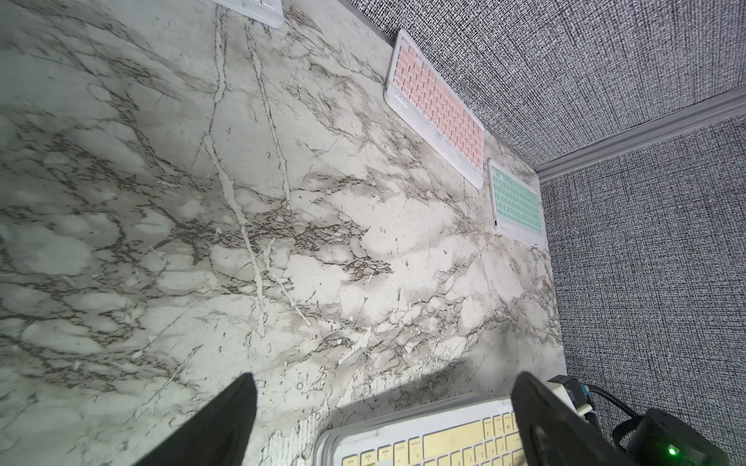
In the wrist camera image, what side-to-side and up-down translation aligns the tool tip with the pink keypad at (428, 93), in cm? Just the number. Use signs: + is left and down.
[-7.9, -9.3]
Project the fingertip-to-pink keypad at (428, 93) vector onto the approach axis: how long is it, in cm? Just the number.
42.1
